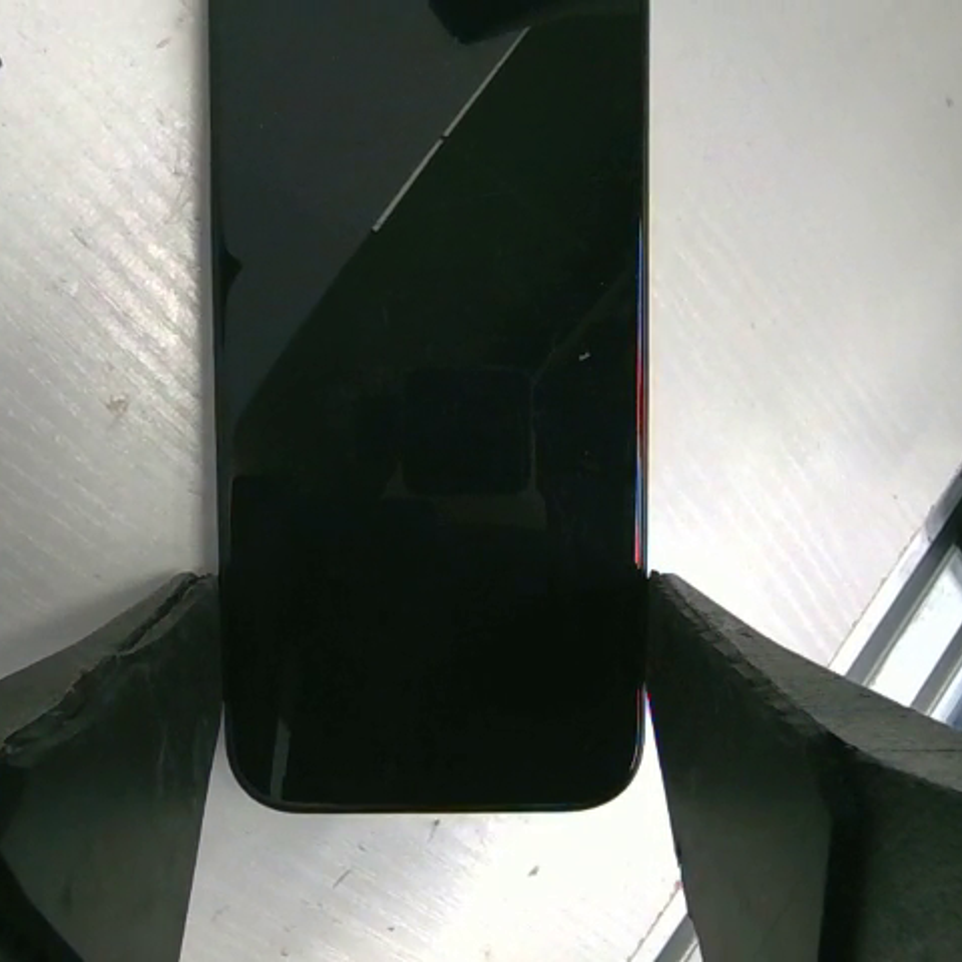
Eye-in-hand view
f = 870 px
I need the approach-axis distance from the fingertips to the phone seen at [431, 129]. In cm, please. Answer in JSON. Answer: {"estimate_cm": 5.3}
